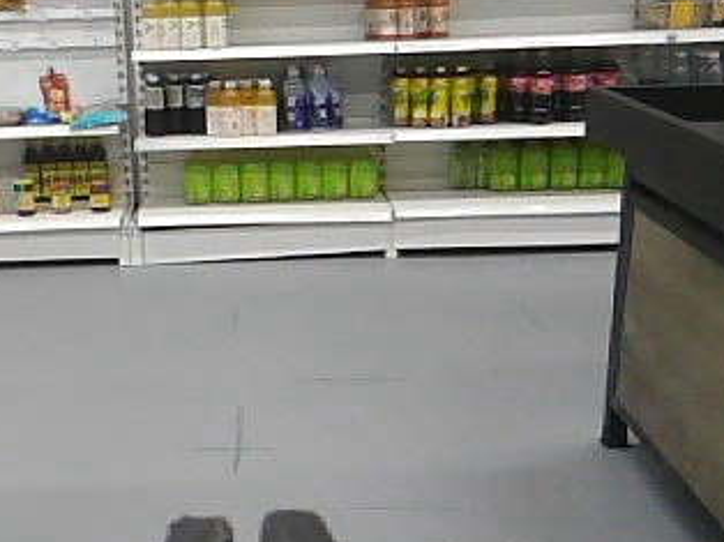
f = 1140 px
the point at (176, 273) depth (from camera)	3.78 meters
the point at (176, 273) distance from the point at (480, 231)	1.05 meters
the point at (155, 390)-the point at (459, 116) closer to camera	the point at (155, 390)
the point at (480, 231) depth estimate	3.99 meters
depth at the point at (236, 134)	3.90 meters
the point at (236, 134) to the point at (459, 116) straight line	0.77 meters
